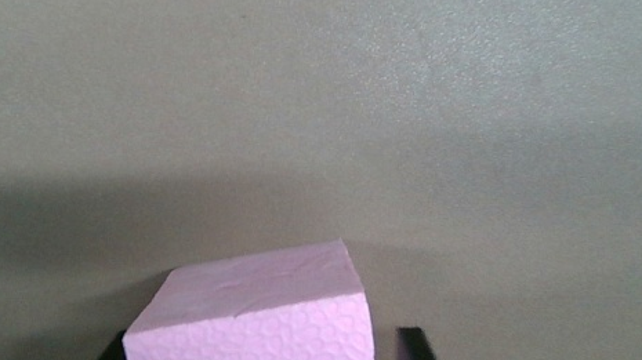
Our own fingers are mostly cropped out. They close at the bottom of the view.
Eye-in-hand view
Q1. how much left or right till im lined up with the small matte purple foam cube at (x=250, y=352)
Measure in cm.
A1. 0.3 cm left

